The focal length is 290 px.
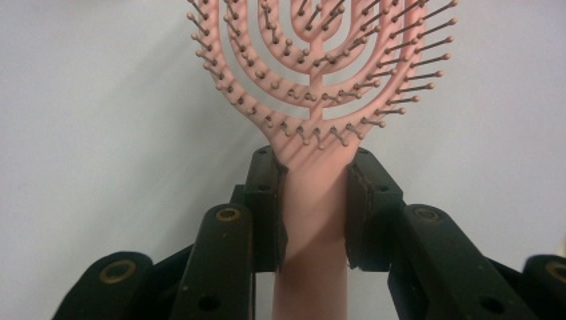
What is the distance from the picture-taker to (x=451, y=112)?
0.186 meters

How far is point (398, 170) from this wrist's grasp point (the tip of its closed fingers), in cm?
9.0

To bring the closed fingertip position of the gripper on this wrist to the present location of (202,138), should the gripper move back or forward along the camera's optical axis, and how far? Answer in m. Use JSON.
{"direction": "forward", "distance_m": 0.069}

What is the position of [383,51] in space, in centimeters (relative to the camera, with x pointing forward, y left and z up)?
(7.6, -2.6, 2.9)

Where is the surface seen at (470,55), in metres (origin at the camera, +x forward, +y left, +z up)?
(0.195, -0.127, 0.071)

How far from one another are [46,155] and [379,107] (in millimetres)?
202

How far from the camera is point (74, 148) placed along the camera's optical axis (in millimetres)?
181

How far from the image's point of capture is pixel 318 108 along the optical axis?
81 mm

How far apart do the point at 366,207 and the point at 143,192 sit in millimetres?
147

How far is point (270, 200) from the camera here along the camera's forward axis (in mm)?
74

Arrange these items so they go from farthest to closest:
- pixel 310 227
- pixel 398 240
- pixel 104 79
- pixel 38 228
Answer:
pixel 104 79 → pixel 38 228 → pixel 310 227 → pixel 398 240

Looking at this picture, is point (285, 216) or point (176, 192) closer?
point (285, 216)

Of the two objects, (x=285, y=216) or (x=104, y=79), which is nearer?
(x=285, y=216)

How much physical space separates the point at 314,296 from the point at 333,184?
3.4cm

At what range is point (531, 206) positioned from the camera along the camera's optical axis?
6.86 inches

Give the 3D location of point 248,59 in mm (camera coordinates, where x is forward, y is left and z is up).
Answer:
(78, 9, 27)

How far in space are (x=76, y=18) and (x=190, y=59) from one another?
0.088 meters

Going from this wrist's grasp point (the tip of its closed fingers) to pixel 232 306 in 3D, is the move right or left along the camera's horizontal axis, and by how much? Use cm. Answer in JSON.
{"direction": "left", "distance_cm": 1.8}

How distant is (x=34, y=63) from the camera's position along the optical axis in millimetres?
194

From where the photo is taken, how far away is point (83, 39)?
197 millimetres

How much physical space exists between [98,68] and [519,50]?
285 mm

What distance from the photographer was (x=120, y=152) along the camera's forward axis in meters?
0.181

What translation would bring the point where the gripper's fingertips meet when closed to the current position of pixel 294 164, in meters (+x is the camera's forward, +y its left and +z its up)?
(-0.024, 0.006, 0.006)

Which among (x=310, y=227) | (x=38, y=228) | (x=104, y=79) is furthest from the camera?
(x=104, y=79)

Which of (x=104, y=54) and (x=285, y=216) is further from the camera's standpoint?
(x=104, y=54)

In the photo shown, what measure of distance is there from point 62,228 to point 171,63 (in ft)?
0.401

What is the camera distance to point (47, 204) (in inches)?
6.84
